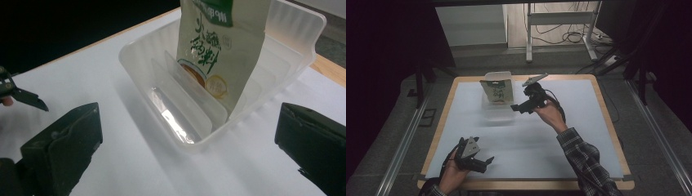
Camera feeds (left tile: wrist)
Measure the surface at x=17, y=133 to the green-and-cream printed pouch at x=217, y=45, straight line. Answer: 32.0 centimeters.
depth check: the surface at x=224, y=150 beyond the surface at x=17, y=133? Answer: Nope.
Going by depth from the camera, is the surface at x=221, y=66 the nearer one relative to the surface at x=169, y=33? Answer: Yep.
